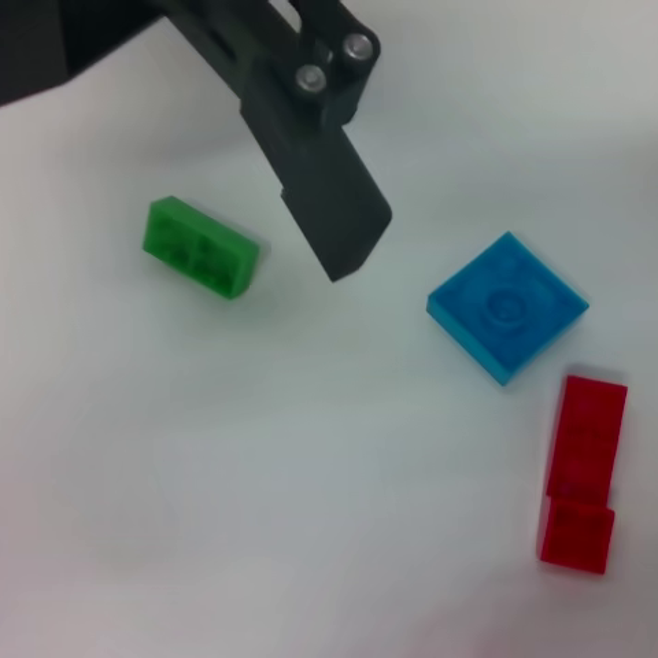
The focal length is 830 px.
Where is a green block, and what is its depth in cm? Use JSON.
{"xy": [217, 257], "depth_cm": 23.3}
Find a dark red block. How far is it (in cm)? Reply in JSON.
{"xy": [592, 407], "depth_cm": 21.6}
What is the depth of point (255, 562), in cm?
21.0
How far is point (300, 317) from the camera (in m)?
0.237
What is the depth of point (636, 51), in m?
0.277
